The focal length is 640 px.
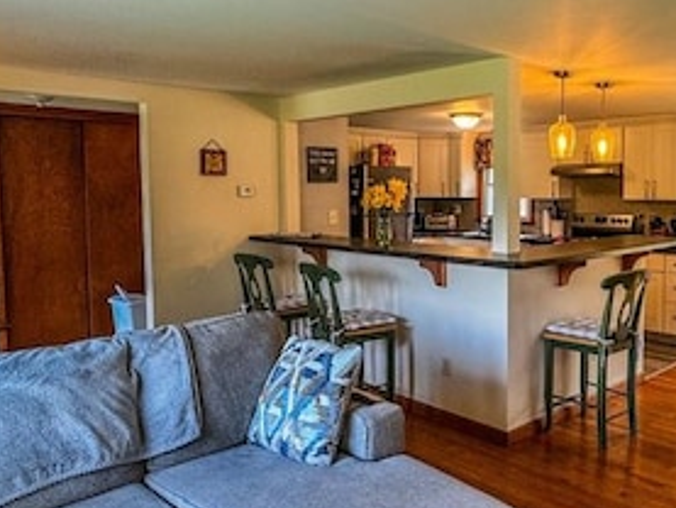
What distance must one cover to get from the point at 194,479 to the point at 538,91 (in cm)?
350

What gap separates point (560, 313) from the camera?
12.8 ft

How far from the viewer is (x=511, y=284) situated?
11.6ft

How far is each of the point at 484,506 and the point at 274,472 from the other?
71cm

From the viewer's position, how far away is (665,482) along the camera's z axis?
2.99 metres

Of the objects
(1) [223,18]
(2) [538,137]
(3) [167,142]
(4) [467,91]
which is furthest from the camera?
(2) [538,137]

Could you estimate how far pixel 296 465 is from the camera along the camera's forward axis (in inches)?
89.6

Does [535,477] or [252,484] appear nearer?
[252,484]

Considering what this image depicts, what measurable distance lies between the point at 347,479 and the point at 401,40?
2.08 m

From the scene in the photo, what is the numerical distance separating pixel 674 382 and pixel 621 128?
2.84m

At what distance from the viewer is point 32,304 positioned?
17.7ft

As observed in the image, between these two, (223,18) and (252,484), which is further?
(223,18)

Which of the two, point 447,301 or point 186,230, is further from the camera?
point 186,230

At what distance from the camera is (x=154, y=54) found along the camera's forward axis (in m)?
3.75

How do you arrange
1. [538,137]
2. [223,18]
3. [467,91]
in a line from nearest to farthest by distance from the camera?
[223,18]
[467,91]
[538,137]

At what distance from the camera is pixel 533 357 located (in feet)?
12.3

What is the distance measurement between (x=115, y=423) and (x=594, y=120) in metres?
5.64

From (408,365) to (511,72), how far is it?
204 cm

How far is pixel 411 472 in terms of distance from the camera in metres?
2.16

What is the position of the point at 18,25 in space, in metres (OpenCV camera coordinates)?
(-1.41, -1.05, 3.17)

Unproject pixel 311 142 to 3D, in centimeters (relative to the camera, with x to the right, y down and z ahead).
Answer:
(-17, -97, 558)

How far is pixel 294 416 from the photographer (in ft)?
7.76

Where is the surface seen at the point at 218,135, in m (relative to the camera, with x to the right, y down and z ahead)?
(-0.86, -0.93, 5.14)
